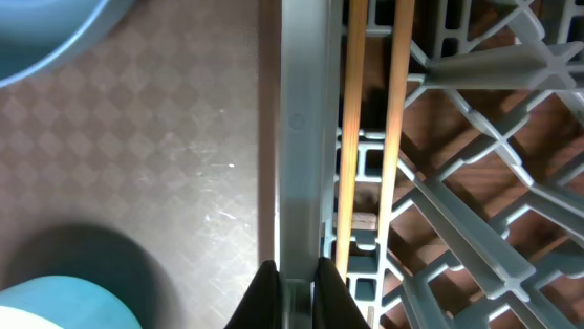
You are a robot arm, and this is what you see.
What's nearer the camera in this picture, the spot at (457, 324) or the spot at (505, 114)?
The spot at (505, 114).
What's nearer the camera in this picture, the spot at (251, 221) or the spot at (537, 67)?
The spot at (537, 67).
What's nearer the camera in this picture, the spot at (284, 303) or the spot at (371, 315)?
The spot at (284, 303).
